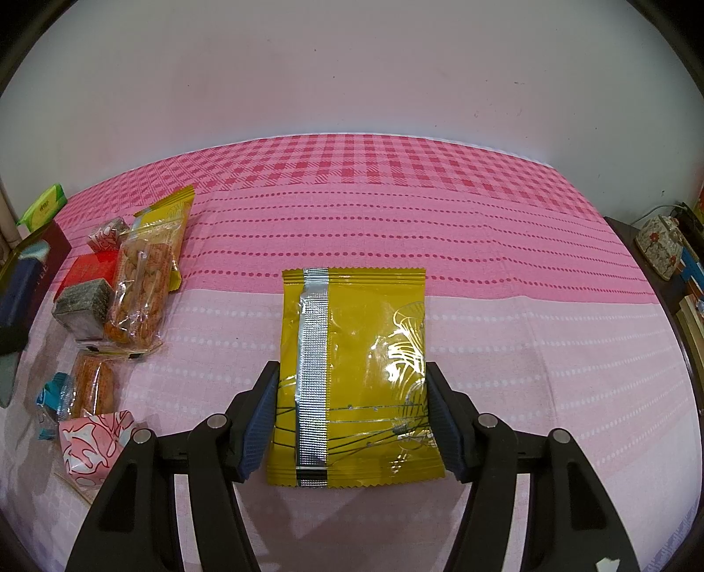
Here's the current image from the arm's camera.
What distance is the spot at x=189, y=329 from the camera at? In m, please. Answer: 0.137
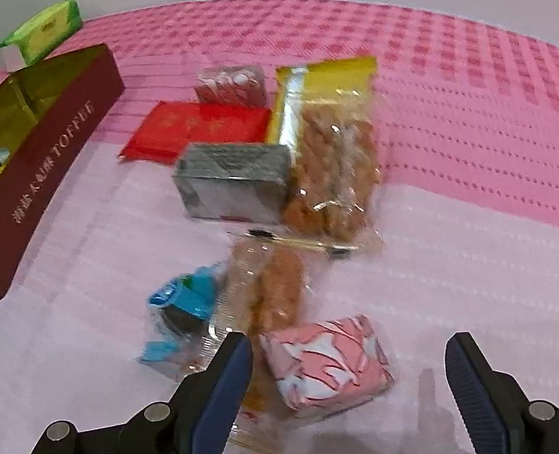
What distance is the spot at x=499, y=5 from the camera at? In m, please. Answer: 0.305
